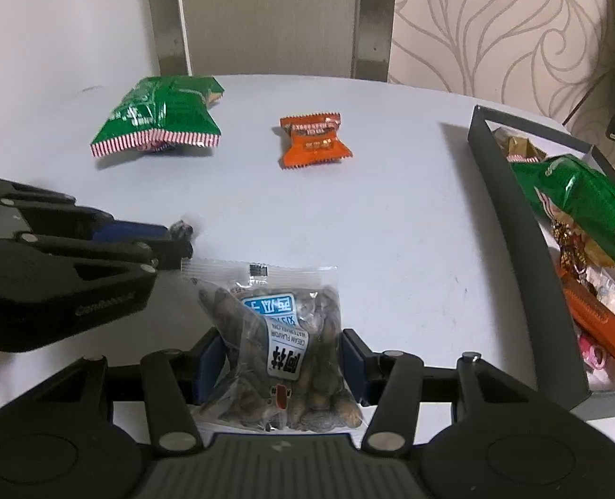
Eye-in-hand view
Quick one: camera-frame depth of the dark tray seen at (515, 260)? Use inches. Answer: ~8.6 inches
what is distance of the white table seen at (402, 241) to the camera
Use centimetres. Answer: ~23.6 centimetres
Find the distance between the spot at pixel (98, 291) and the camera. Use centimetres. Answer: ~10.1 centimetres
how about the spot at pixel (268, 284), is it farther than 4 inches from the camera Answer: yes
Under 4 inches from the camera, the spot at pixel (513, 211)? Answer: no
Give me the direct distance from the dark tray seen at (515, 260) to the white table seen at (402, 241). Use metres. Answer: ~0.085 metres
